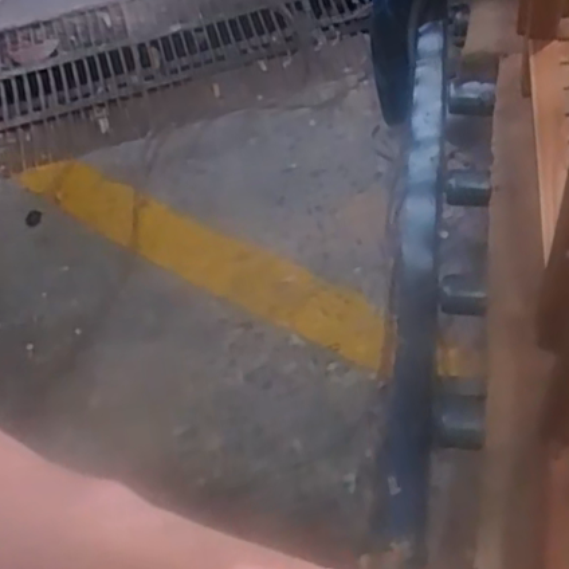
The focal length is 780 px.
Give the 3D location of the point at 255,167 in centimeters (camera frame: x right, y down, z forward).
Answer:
(-6.5, -28.4, 185.7)

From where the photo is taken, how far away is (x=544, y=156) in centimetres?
106.3

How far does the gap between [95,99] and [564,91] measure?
4.319ft

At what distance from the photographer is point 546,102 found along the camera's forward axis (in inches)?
42.50

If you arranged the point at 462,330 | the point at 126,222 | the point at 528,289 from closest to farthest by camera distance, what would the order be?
the point at 528,289, the point at 462,330, the point at 126,222

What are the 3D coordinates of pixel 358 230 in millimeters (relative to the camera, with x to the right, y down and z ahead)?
(166, -123, 1697)

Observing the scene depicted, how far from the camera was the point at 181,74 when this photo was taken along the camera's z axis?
2.10 m

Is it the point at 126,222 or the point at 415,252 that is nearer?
the point at 415,252

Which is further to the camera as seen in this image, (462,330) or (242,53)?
(242,53)

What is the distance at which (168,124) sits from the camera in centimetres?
191.6

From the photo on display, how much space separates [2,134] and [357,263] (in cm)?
99.2

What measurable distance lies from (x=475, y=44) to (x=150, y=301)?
2.798 ft

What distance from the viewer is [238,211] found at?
1.79 m

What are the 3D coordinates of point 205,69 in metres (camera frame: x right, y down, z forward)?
(-0.208, -0.584, 2.085)

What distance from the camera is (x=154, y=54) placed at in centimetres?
212.0

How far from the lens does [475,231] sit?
1.64 meters

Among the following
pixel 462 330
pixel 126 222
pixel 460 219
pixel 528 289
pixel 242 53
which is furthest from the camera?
pixel 242 53

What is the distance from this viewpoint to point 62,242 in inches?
69.31

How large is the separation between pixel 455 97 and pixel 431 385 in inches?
20.89

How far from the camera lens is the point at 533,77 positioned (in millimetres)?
1140

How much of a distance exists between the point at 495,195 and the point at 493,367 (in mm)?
286

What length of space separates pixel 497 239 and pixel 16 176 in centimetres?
119.1
